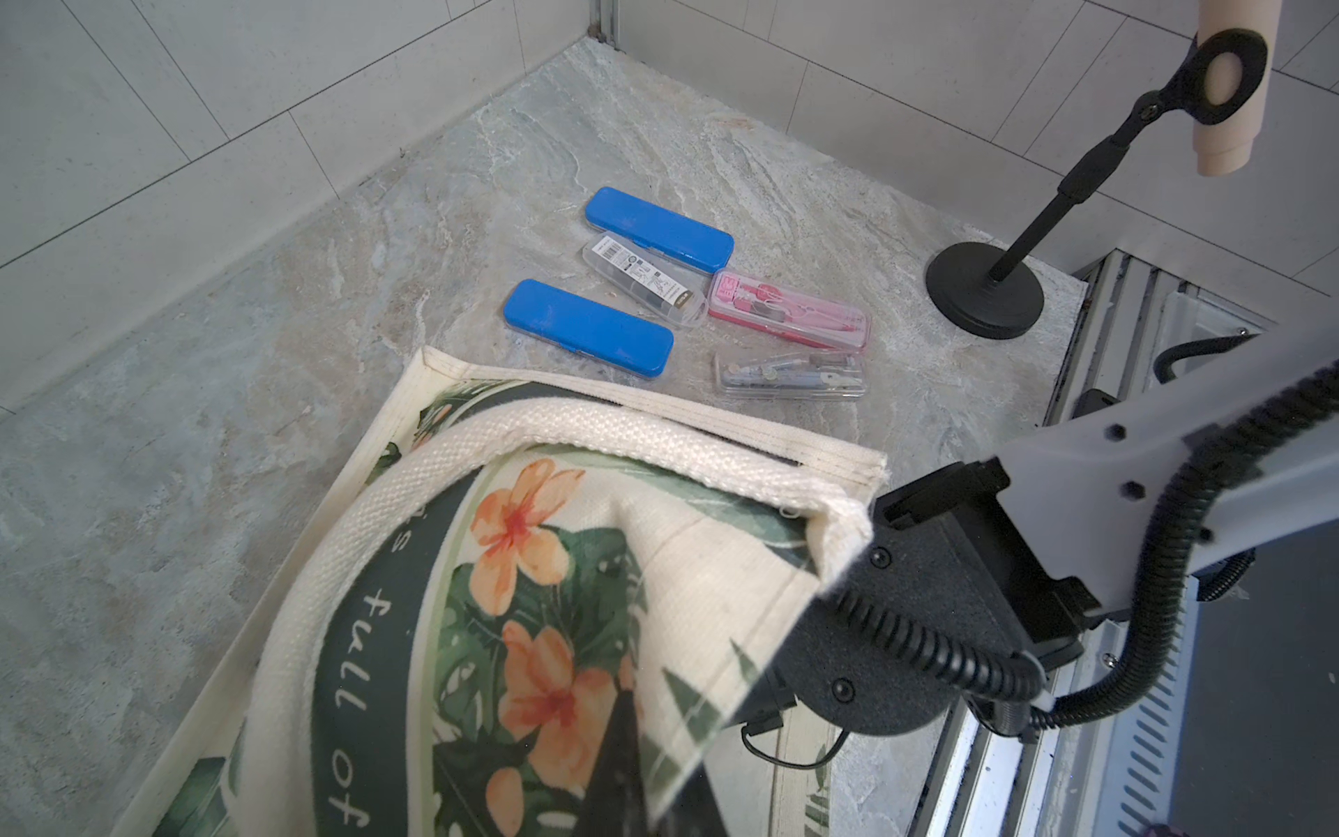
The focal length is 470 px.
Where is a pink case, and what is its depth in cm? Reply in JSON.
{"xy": [755, 303], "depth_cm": 45.3}
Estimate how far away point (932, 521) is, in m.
0.14
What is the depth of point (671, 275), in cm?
47.3
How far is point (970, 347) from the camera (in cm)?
46.9
